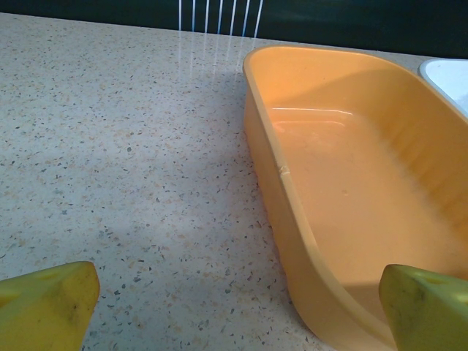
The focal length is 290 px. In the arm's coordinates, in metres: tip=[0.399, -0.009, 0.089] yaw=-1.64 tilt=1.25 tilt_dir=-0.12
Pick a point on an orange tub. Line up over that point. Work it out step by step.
Orange tub: pixel (360, 149)
Going straight down, the gripper lands at: (214, 342)
Error right in the picture ≈ 0.126 m
Error up in the picture ≈ 0.166 m
Picture right, in the arm's axes = (cos(yaw), sin(yaw)) = (cos(-1.64), sin(-1.64)) = (-0.069, -0.998)
Picture up, in the arm's axes = (-sin(yaw), cos(yaw)) = (0.998, -0.069)
Move = error right * picture right + error up * picture up = 0.126 * (-0.069, -0.998) + 0.166 * (0.998, -0.069) = (0.157, -0.137) m
Target = tip + move = (0.399, -0.009) + (0.157, -0.137) = (0.556, -0.146) m
Length of the move = sqrt(0.157^2 + (-0.137)^2) = 0.208 m
Lined up already (within 0.02 m)? 0.208 >= 0.02, so no
